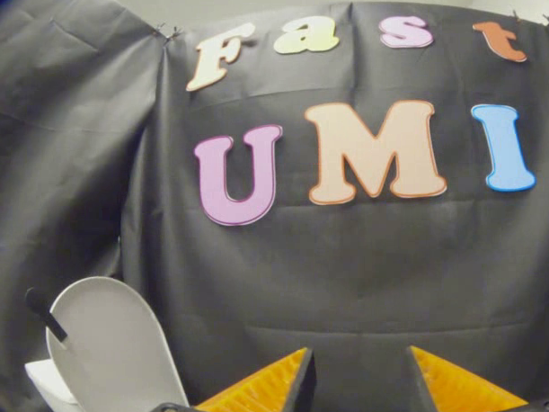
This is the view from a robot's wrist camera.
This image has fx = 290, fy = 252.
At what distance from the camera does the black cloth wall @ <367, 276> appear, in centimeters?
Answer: Around 61.4 cm.
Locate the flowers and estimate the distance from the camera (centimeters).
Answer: I can't see the flowers here.
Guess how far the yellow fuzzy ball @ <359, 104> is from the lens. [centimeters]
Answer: I don't see any yellow fuzzy ball in this image.
